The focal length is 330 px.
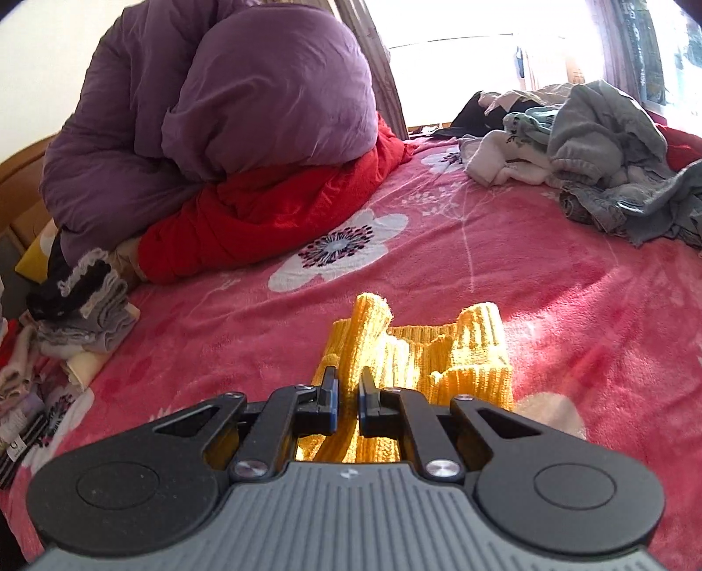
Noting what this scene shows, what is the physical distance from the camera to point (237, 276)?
0.53 meters

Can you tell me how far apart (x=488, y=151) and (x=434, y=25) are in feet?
9.83

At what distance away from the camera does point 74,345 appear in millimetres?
397

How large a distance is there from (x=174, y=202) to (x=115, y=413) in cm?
45.1

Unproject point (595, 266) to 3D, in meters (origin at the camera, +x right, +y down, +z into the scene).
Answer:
(0.286, -0.034, 0.295)

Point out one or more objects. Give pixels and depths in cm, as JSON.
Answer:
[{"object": "red quilt", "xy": [272, 215], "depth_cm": 52.3}, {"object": "blanket", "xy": [483, 246], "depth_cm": 39.0}, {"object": "purple duvet", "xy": [228, 97], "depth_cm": 42.0}, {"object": "yellow sweater", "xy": [465, 356], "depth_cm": 23.7}]

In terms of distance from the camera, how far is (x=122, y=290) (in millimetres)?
448

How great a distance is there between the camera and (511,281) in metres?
0.32

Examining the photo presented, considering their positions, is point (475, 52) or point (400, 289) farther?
point (475, 52)

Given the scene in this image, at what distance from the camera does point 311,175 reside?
1.813ft

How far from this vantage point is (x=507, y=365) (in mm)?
216

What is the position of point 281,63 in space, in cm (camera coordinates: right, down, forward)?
(-10.6, -37.5, 42.0)

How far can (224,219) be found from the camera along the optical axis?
1.728ft

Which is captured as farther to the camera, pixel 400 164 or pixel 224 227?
pixel 400 164

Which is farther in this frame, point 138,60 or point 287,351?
point 138,60

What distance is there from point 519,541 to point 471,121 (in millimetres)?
1103

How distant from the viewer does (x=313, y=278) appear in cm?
44.8

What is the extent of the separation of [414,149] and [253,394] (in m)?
0.78
